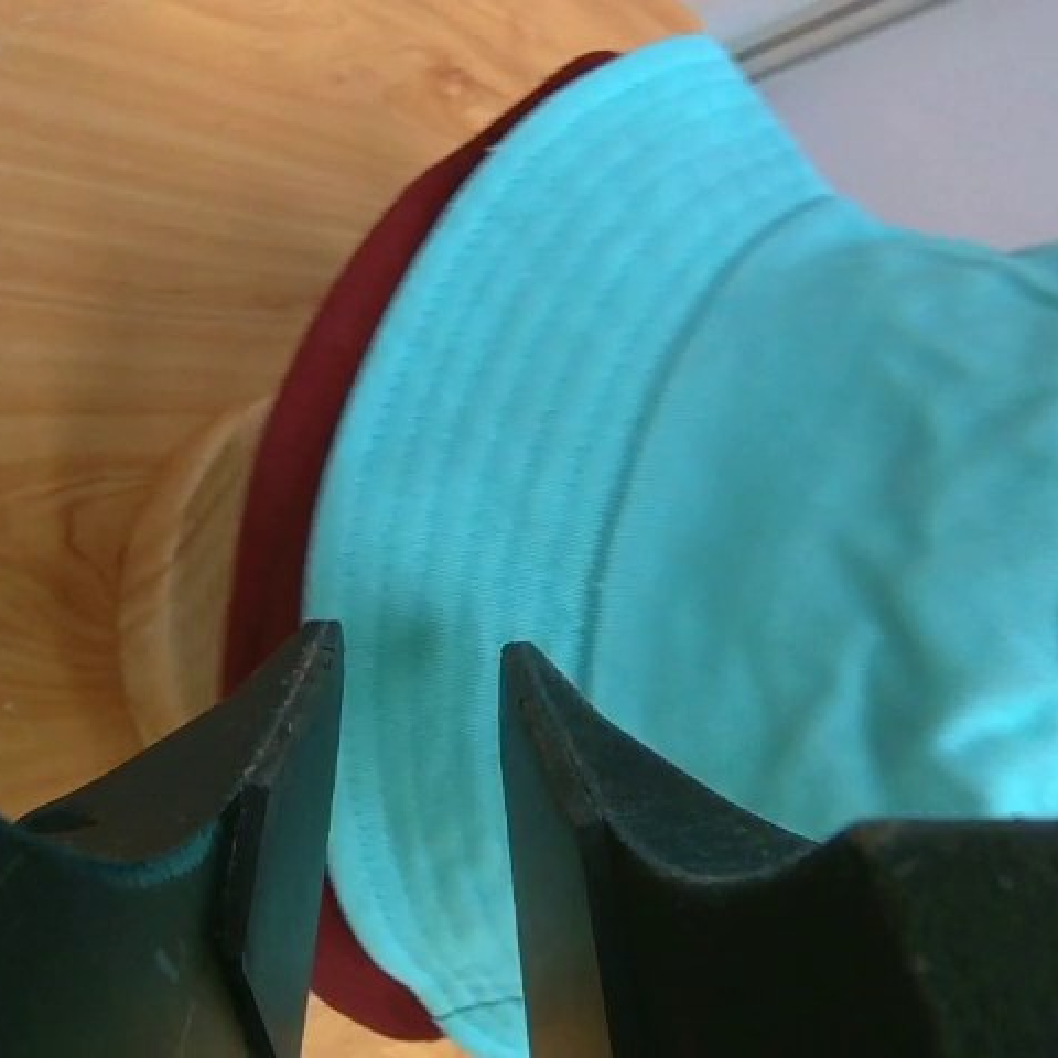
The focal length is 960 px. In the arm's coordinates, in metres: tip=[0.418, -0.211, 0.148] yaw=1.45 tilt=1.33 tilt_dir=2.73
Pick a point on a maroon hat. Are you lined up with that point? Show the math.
Maroon hat: pixel (358, 990)
Spot straight below the gripper: (3, 719)
Offset right in the image ~ 0.037 m
Offset up in the image ~ -0.055 m
Image right, in the arm's axes = (cos(yaw), sin(yaw)) = (cos(1.45), sin(1.45)) = (0.121, 0.993)
Image up, in the arm's axes = (-sin(yaw), cos(yaw)) = (-0.993, 0.121)
Move = offset right * image right + offset up * image up = 0.037 * (0.121, 0.993) + (-0.055) * (-0.993, 0.121) = (0.059, 0.030) m
Target = tip + move = (0.418, -0.211) + (0.059, 0.030) = (0.477, -0.181) m
Length of the move = sqrt(0.059**2 + 0.030**2) = 0.066 m
Lined up (within 0.02 m)? 0.066 >= 0.02, so no
